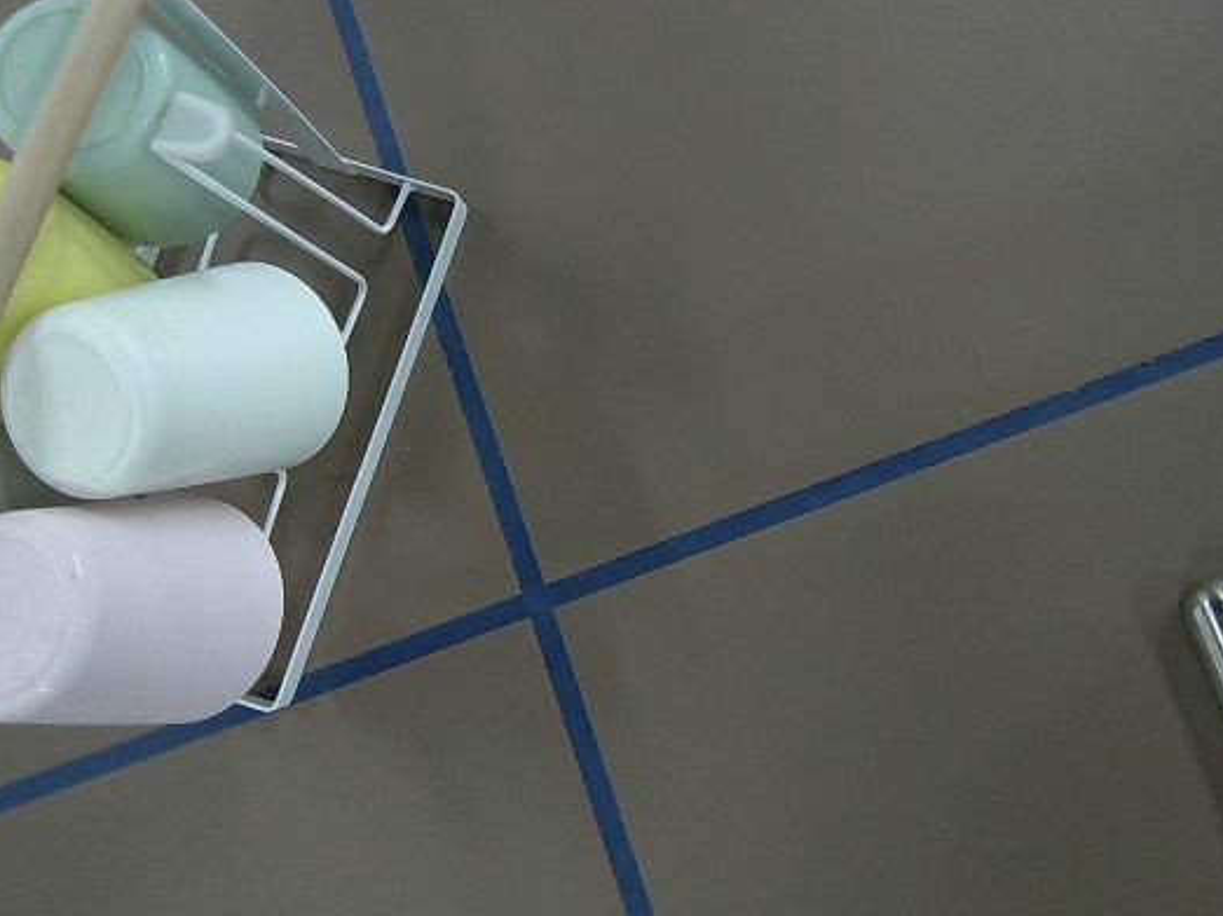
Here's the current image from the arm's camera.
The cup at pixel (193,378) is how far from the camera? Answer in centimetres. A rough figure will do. Measured from the camera, the cup at pixel (193,378) is 33 centimetres away.
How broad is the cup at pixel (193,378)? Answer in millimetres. Side to side, the width of the cup at pixel (193,378) is about 63 millimetres.
